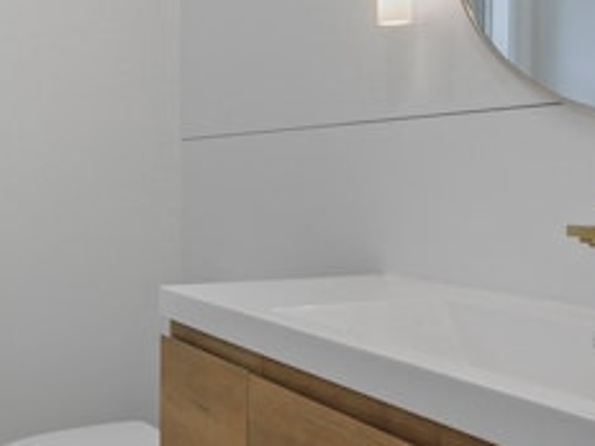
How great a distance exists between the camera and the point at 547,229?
1.35 meters

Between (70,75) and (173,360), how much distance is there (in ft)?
3.90

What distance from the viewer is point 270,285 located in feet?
4.58

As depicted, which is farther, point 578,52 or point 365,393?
point 578,52

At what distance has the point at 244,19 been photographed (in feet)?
6.85

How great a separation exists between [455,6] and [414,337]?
60cm

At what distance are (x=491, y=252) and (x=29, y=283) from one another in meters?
1.30

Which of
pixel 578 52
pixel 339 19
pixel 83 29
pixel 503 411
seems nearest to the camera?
pixel 503 411

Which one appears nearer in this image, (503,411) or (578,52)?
(503,411)

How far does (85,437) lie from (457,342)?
1.03 meters

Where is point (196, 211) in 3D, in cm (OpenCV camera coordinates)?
(-30, -3, 235)

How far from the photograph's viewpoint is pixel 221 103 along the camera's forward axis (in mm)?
2204

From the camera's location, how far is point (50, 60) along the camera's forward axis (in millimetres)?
2187

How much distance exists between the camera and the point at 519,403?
0.76 m

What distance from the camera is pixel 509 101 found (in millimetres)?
1402

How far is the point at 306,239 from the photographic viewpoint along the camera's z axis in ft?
6.14

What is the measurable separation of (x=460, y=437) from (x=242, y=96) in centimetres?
142

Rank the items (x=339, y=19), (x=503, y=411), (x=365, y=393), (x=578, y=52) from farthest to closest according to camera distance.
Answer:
(x=339, y=19), (x=578, y=52), (x=365, y=393), (x=503, y=411)

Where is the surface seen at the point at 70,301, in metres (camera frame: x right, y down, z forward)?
(-0.65, 0.22, 2.25)

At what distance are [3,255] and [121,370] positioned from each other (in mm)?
495

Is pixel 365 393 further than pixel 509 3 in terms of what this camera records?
No

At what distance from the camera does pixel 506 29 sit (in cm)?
139

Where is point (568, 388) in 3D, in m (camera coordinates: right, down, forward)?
(0.34, 0.21, 1.16)
